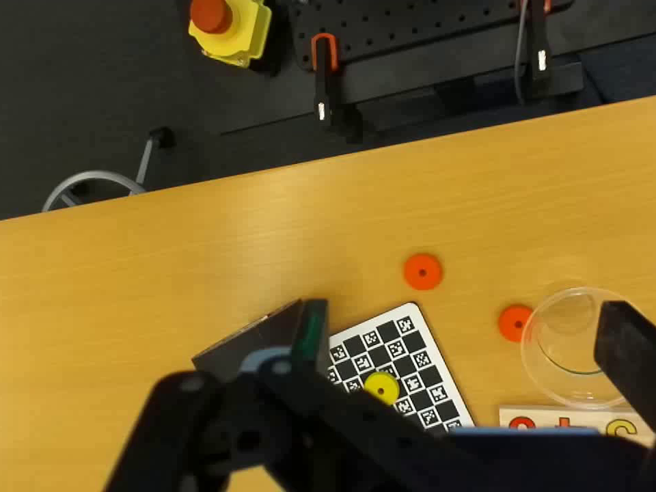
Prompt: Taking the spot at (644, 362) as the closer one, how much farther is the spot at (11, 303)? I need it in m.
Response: About 0.577 metres.

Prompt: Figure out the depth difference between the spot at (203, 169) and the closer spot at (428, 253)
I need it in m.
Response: About 1.274 metres further away.

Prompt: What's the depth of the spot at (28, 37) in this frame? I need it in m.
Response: About 1.949 metres from the camera.

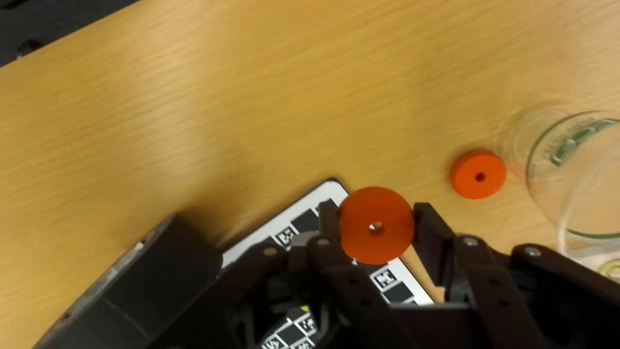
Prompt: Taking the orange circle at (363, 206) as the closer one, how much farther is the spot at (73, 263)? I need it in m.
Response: About 0.156 metres.

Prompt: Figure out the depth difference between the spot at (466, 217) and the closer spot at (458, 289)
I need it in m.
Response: About 0.168 metres further away.

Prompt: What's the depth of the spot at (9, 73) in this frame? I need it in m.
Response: About 0.258 metres from the camera.

